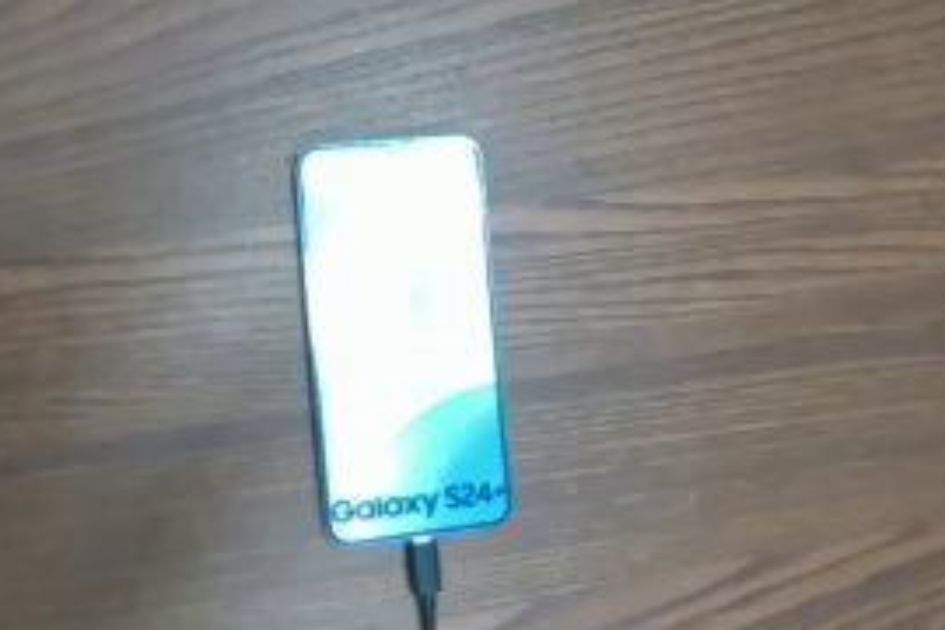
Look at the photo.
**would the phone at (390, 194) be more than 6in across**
no

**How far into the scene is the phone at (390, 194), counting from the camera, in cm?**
46cm

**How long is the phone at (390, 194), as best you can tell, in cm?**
16cm

